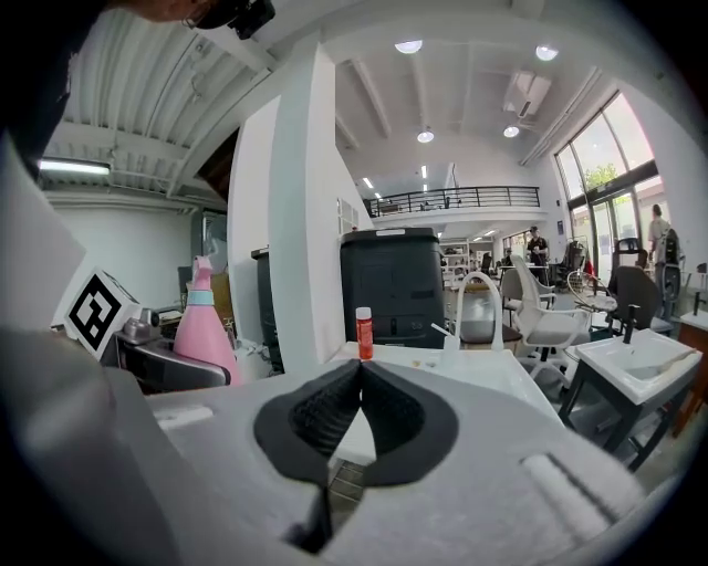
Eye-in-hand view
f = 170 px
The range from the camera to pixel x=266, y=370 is 68.7 centimetres.
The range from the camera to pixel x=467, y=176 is 446.6 centimetres.
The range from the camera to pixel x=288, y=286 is 62.0 centimetres.
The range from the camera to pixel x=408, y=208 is 566.7 centimetres.
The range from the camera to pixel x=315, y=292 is 61.2 centimetres.
